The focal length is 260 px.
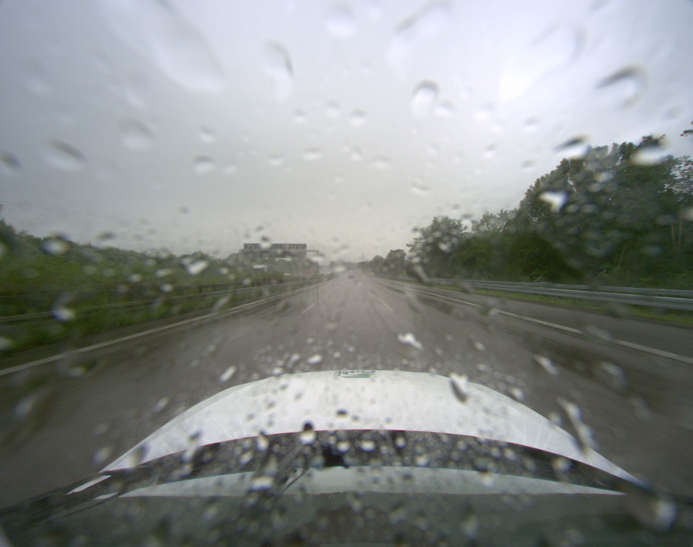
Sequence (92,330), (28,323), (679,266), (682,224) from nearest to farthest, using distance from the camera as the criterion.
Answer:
(28,323) < (92,330) < (679,266) < (682,224)

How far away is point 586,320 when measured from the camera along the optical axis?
25.5 feet

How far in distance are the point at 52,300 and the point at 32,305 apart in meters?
0.47

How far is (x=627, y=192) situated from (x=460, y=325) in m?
24.8

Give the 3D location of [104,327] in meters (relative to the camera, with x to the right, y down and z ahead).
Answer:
(-6.76, 1.50, 7.12)

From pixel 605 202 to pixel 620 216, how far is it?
8.83ft

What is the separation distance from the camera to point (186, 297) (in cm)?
1093

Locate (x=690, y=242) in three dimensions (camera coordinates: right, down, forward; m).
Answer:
(28.27, -2.41, 21.59)

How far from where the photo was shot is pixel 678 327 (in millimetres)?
6785

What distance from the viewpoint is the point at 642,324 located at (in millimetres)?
7077

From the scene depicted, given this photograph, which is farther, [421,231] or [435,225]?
[421,231]

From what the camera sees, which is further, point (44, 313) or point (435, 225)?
point (435, 225)

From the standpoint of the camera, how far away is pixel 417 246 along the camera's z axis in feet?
247

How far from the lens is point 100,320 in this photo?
7.03m

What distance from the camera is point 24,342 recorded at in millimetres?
5384

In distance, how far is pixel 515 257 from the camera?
36.1 meters

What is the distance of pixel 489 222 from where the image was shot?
68546mm

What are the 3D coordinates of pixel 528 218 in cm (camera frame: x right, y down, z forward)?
(2141, -636, 3141)

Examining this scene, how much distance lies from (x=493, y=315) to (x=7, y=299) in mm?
12785

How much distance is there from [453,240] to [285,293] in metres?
42.4

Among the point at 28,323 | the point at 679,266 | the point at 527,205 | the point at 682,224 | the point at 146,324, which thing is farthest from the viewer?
the point at 527,205

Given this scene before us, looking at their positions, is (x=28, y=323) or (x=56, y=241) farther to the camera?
(x=56, y=241)

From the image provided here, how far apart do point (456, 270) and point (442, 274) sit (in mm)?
8179
